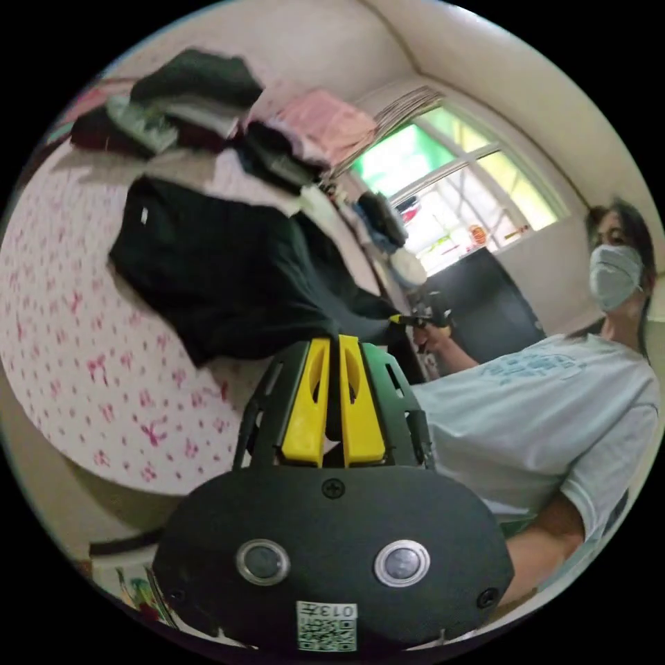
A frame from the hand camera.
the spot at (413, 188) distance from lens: 1363 mm
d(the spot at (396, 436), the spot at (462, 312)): 1296 mm
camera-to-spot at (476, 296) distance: 1025 mm
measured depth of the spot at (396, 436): 65 mm
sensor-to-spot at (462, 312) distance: 1075 mm
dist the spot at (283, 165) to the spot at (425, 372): 1006 mm
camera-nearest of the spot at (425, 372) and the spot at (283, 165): the spot at (283, 165)
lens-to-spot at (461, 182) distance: 2634 mm
